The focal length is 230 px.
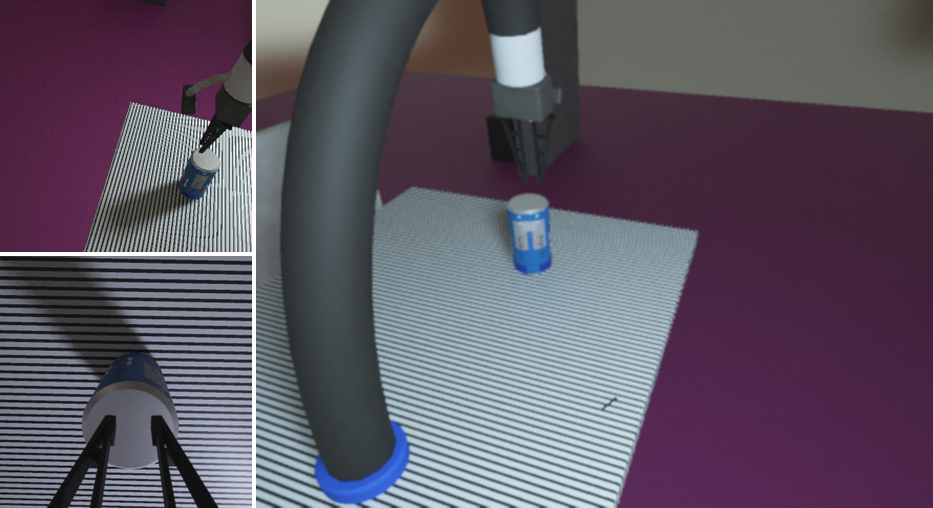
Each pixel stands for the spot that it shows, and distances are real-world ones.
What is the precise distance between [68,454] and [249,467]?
0.24 metres

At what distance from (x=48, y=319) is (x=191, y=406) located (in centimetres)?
19.3

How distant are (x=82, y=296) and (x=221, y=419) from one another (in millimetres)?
217

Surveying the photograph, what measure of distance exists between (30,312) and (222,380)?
0.757ft

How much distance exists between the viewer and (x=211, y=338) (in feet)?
0.81

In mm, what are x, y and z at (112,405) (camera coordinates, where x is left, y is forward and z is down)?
(8, 145, 15)

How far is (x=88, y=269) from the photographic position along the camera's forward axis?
0.23 metres

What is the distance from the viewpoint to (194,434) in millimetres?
282

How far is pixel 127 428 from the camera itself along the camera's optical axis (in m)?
0.15

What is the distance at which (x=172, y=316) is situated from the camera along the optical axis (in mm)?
243

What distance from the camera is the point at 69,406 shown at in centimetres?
28.1

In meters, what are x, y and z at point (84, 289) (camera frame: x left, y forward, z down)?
(0.043, 0.241, -0.098)

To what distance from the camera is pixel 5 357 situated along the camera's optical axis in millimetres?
268

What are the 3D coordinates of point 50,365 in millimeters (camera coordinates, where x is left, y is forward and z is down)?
(88, 268, -19)

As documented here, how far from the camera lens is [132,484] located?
0.31 metres

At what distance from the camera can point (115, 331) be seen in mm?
251
